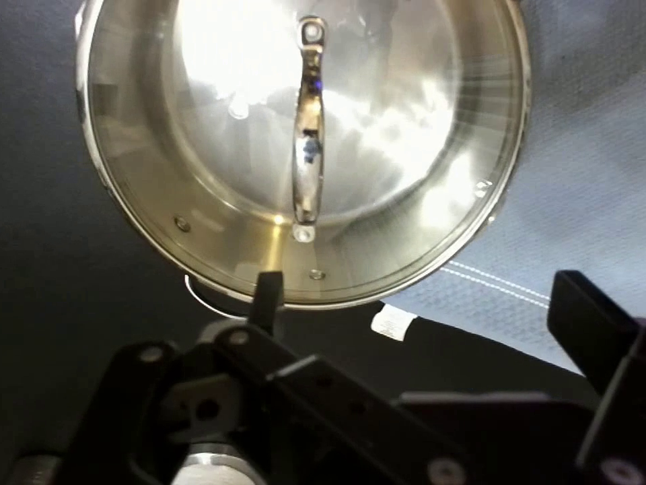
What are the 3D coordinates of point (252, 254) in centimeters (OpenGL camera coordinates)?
(-5.2, -0.9, -36.2)

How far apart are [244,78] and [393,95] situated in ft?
0.365

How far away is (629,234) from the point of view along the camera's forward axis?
436mm

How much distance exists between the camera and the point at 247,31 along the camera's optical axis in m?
0.347

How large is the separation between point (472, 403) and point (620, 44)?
0.372 metres

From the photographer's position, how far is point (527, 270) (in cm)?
45.1

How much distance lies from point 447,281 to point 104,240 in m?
0.305

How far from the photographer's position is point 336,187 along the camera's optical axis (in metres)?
0.406

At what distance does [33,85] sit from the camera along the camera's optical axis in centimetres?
36.6

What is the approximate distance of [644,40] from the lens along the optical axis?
362mm

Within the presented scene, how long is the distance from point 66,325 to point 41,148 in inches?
6.80

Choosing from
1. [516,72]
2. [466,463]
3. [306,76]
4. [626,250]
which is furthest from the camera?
[626,250]

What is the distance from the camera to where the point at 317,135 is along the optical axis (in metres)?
0.217

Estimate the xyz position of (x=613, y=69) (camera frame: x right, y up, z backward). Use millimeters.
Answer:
(219, 130, -371)

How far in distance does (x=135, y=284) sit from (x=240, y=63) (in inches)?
8.64

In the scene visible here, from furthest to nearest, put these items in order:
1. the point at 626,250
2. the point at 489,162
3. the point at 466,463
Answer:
1. the point at 626,250
2. the point at 489,162
3. the point at 466,463

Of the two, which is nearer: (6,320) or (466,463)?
(466,463)

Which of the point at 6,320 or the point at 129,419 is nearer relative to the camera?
the point at 129,419

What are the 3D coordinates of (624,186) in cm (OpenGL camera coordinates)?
(25.5, 4.7, -41.5)

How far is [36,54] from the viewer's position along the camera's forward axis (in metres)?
0.357

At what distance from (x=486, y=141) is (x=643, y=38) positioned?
16.1 cm

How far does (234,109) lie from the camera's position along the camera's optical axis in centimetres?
37.2

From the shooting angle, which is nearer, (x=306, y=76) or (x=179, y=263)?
(x=306, y=76)
